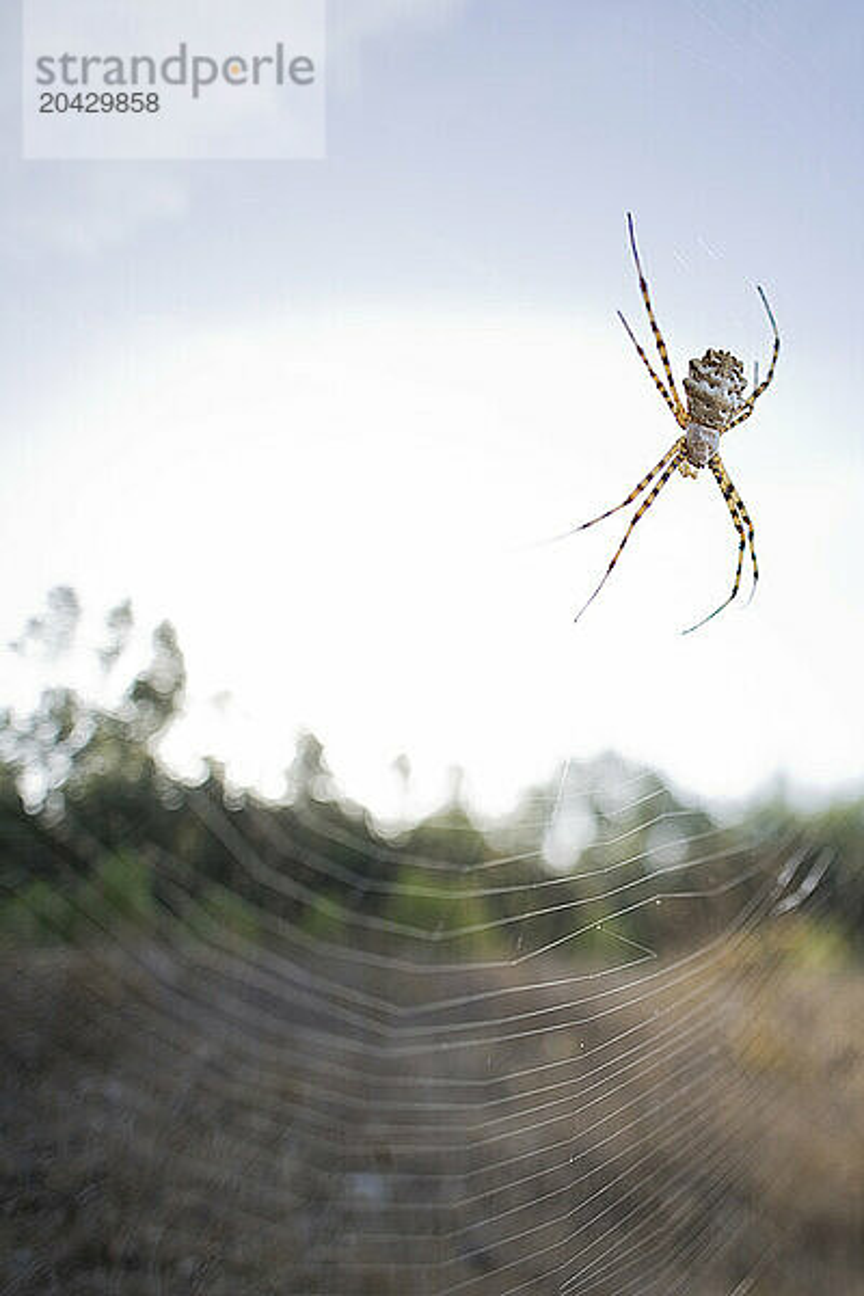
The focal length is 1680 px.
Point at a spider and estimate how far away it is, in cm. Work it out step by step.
Position in the image: (696, 430)
Endpoints: (631, 219), (687, 633)
Span in the image = √((687 - 631)² + (633 - 219)²) = 418 px
True span ≈ 6.8 cm
Distance from the camera = focal length · true span / span in the image = 1680 · 6.8 / 418 = 27.3 cm
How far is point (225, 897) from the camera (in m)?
0.170
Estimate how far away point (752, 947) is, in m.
0.228
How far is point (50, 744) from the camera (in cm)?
17.1
